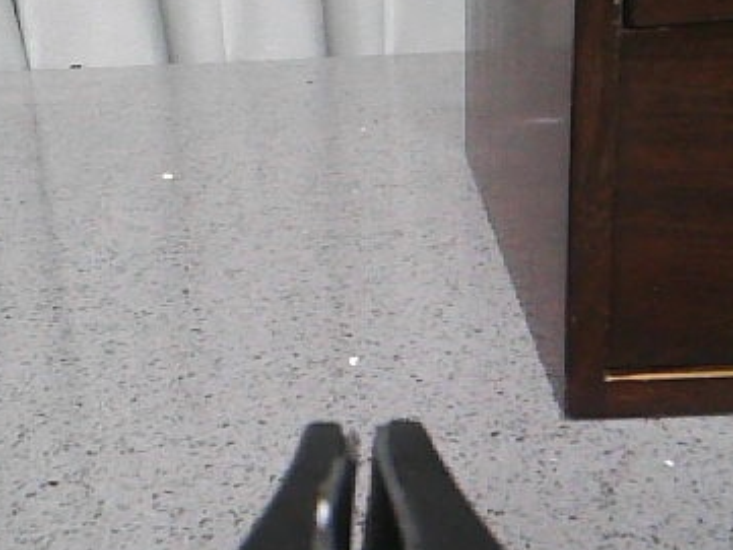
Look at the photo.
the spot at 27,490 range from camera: 28.5 cm
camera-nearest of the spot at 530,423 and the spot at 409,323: the spot at 530,423
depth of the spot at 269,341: 35.6 cm
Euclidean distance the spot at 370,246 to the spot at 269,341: 8.7 cm
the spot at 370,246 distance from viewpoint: 42.7 cm
